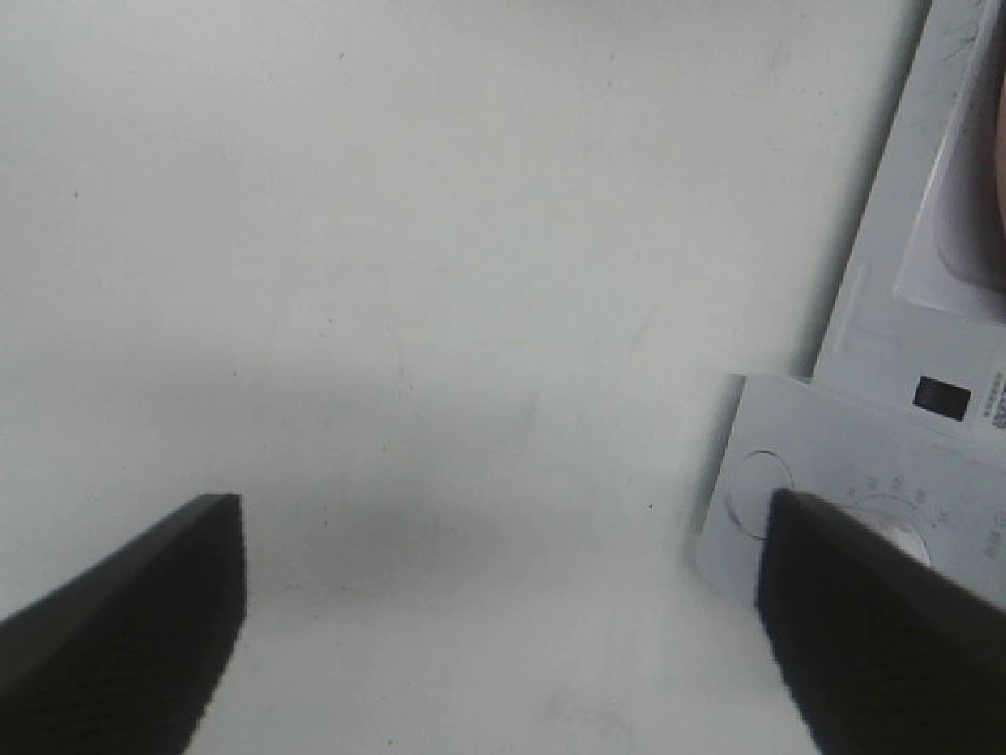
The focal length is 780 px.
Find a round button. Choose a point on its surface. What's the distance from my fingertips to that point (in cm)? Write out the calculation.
Where the fingertips would meet: pixel (504, 550), depth ≈ 12.0 cm
Round button: pixel (763, 472), depth ≈ 31.3 cm
Forward = object depth - fingertip depth = 31.3 - 12.0 = 19.3 cm
Right of the fingertips ≈ 10.3 cm
Down from the fingertips ≈ 1.9 cm
Total distance = √(forward² + right² + down²) = √(19.3² + 10.3² + 1.9²) = 22.0 cm
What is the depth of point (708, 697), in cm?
40.2
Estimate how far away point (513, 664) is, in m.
0.352
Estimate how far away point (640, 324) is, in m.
0.339
